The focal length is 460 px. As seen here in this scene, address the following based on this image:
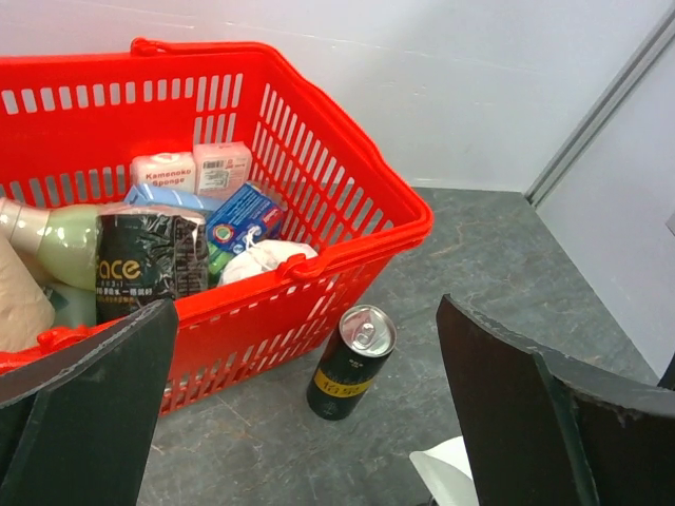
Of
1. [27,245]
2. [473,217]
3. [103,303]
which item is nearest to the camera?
[103,303]

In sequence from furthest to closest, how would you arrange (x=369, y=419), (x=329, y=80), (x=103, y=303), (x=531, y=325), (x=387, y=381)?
(x=531, y=325) → (x=329, y=80) → (x=387, y=381) → (x=369, y=419) → (x=103, y=303)

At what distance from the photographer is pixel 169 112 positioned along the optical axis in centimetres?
50.3

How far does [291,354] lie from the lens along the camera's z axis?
0.504m

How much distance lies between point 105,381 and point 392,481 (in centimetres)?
45.2

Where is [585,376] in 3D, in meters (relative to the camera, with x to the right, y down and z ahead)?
(0.046, 0.023, 0.087)

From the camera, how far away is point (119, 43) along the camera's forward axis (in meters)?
0.531

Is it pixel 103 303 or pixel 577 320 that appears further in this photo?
pixel 577 320

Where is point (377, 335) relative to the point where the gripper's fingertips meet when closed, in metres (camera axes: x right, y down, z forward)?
(0.045, 0.056, 0.265)

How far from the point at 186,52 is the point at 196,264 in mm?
236

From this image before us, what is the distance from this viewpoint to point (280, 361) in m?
0.507

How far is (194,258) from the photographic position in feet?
1.302

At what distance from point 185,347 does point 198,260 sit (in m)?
0.095

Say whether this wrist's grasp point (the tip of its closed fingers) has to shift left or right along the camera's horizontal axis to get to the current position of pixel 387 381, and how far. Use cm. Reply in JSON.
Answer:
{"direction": "right", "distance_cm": 7.0}

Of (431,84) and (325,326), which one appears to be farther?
(431,84)

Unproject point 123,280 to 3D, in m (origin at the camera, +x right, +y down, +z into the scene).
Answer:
(-0.176, 0.023, 0.365)

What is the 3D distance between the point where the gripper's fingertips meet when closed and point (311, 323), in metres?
0.309

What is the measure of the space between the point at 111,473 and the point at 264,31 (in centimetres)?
58.2

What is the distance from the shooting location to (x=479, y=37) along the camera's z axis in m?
0.664

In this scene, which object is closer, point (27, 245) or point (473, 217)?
point (27, 245)

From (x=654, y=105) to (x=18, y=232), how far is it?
2.961 feet

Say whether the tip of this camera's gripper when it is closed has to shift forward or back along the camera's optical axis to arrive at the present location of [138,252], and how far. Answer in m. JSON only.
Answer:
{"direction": "forward", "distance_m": 0.218}

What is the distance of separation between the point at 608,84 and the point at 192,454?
2.797 feet

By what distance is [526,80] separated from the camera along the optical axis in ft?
2.445

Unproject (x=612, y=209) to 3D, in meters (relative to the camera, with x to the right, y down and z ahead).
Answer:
(0.479, -0.077, 0.819)

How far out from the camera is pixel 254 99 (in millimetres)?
551

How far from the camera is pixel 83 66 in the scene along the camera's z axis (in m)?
0.419
